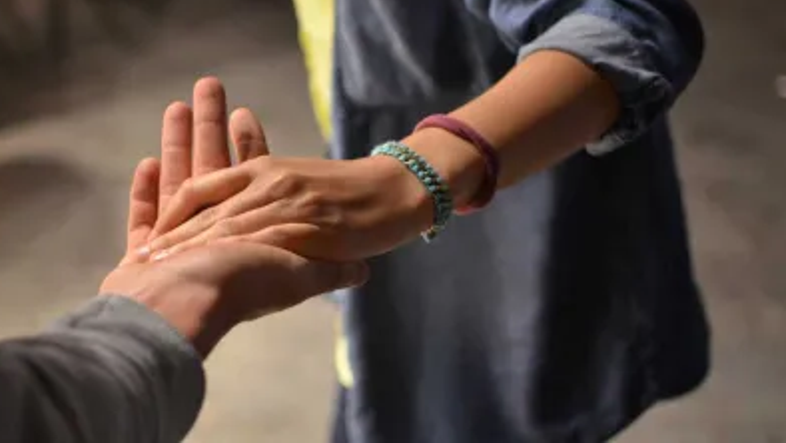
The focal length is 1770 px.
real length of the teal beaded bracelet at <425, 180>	6.1 centimetres.
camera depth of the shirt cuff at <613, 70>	113.3 centimetres.
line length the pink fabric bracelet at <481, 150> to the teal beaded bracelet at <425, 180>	4.4 centimetres.
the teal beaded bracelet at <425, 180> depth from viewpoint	112.7 centimetres.
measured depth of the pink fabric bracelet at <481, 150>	114.0 centimetres.
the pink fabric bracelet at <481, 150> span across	6.3 centimetres.
